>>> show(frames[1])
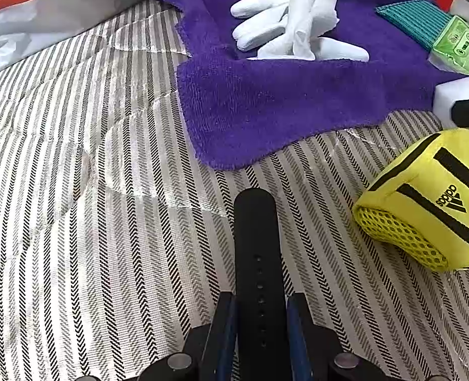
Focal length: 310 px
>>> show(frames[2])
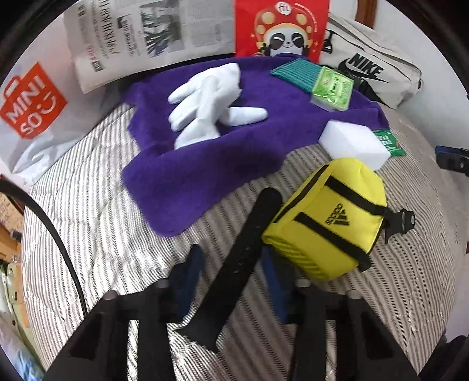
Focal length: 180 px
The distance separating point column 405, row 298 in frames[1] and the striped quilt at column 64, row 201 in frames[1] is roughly 182 mm.
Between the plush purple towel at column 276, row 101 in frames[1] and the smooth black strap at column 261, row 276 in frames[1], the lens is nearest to the smooth black strap.
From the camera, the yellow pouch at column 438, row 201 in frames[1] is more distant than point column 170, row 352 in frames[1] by 27 mm.
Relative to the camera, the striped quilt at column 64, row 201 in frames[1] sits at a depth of 150 mm.
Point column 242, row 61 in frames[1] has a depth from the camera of 155 mm.
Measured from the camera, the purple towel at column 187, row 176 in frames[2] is 125 mm away.
